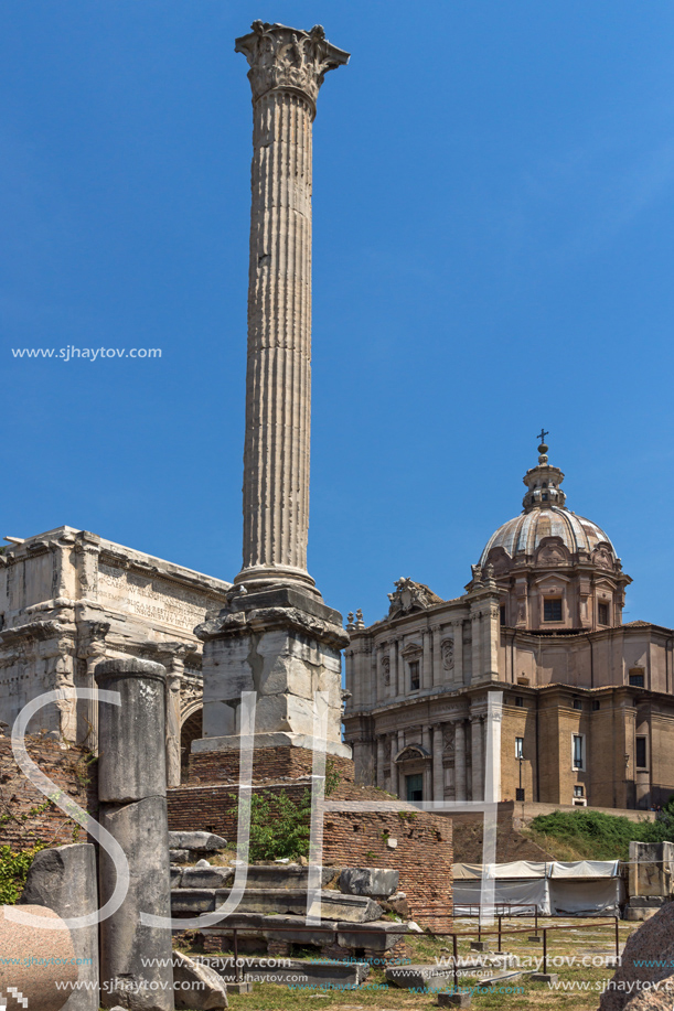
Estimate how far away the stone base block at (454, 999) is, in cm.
937.5
